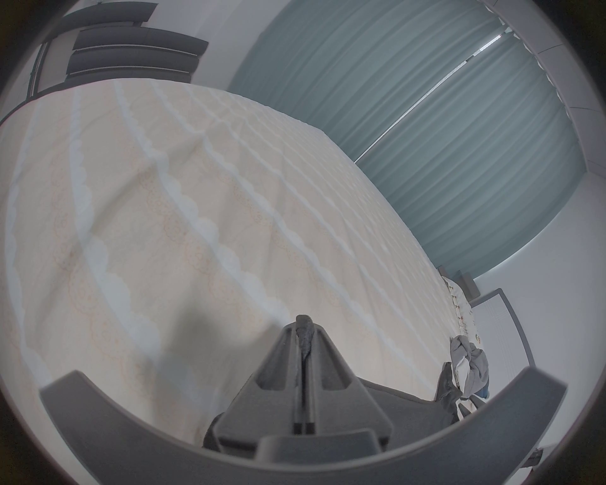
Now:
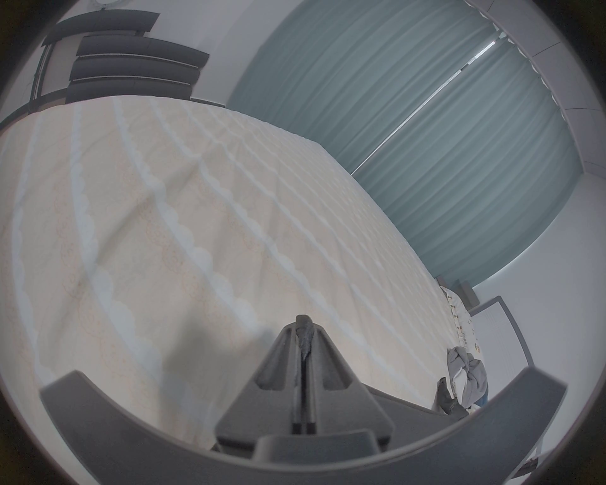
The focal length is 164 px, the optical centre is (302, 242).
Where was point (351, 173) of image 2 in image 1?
[354, 161]
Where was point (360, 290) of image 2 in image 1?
[369, 271]
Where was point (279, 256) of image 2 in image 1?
[288, 232]
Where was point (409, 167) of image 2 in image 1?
[412, 155]
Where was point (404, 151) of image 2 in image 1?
[408, 140]
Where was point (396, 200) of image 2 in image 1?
[399, 189]
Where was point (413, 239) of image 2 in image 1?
[415, 228]
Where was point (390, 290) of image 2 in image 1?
[396, 274]
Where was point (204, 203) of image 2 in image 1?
[209, 176]
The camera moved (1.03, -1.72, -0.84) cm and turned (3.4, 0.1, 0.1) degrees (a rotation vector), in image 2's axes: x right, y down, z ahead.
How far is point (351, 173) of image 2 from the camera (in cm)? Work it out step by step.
Same point in image 1: (354, 161)
Lens distortion: too large to triangulate
Depth by eye ≈ 133.0 cm
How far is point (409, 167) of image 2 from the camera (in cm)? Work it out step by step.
Same point in image 1: (412, 155)
Lens distortion: too large to triangulate
Depth by eye ≈ 109.8 cm
